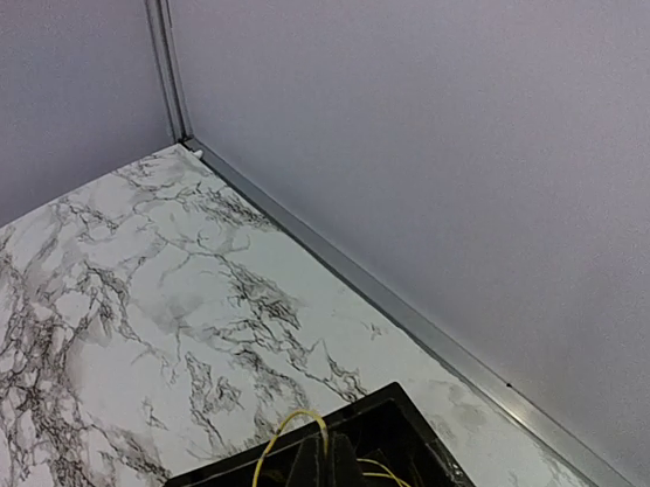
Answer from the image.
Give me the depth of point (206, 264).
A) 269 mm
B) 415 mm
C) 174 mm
B) 415 mm
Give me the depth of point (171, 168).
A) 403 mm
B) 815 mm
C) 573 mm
C) 573 mm
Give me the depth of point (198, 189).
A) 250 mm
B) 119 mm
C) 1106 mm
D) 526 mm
D) 526 mm
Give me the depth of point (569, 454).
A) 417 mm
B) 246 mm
B) 246 mm
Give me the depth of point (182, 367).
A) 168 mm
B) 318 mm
B) 318 mm
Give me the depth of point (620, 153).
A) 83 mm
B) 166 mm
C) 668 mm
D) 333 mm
B) 166 mm
